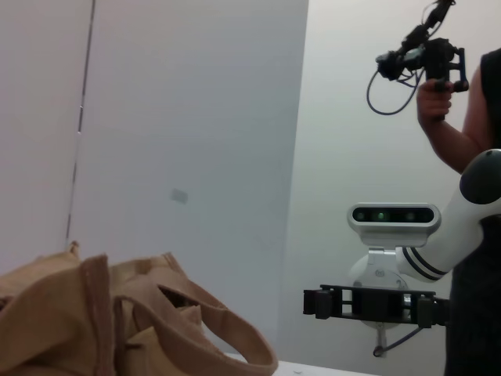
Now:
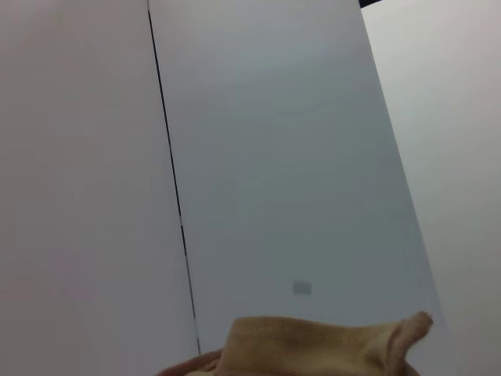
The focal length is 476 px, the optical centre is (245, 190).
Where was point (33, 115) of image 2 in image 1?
out of view
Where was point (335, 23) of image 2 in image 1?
out of view
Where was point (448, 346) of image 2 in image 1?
[282, 276]
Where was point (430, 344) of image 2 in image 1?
[270, 271]
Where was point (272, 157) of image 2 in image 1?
[191, 78]
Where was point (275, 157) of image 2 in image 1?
[195, 79]
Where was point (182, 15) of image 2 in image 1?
out of view
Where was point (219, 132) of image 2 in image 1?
[148, 35]
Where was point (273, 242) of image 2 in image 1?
[170, 155]
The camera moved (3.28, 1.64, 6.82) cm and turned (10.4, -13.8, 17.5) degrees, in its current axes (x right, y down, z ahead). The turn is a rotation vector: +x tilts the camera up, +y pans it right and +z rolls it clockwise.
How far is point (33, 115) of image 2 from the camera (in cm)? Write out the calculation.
Same point in image 1: out of view, so can't triangulate
Depth: about 59.4 cm
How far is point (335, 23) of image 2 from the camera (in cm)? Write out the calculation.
Same point in image 1: out of view, so can't triangulate
Depth: about 74.6 cm
